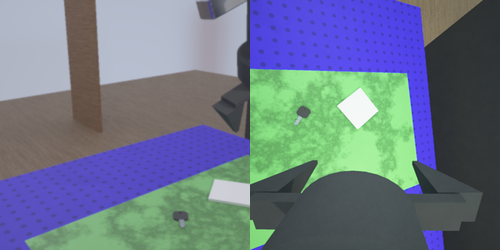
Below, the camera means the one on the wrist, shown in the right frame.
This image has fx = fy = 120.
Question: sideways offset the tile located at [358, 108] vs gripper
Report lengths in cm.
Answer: 2.8 centimetres left

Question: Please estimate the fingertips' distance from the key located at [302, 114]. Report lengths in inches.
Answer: 7.2 inches

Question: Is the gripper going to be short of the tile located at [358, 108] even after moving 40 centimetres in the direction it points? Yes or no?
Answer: No

